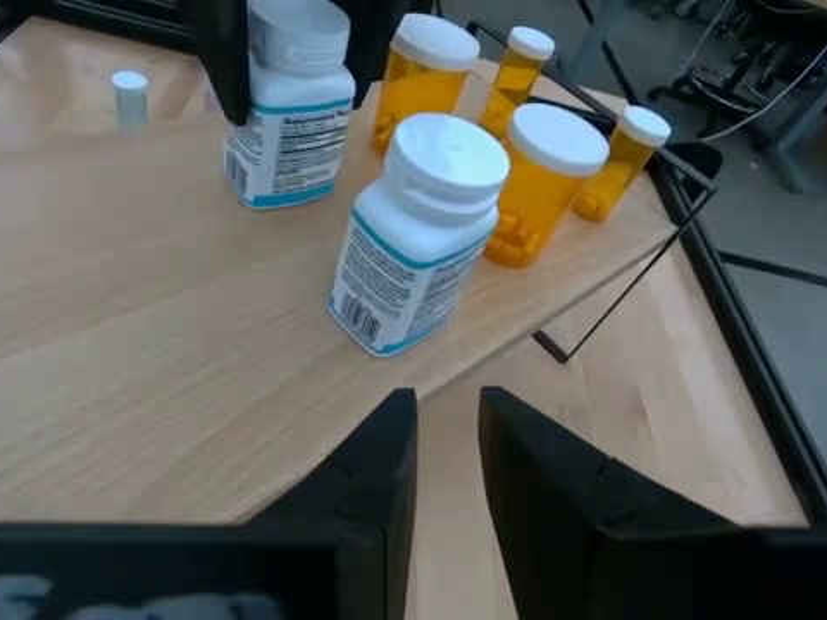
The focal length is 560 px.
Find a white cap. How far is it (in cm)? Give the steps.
Position in the image: (552, 135)
Edges: (512, 116), (604, 163)
Size in pixels = √((604 − 512)² + (163 − 116)²) = 103 px
Actual size ≈ 4.4 cm
Depth = focal length × actual size ÷ size in pixels = 560 × 4.4 ÷ 103 = 23.9 cm
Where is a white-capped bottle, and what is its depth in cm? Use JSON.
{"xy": [283, 152], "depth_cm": 23.3}
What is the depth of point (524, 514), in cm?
7.8
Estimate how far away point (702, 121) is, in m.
2.953
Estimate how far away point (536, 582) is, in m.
0.075
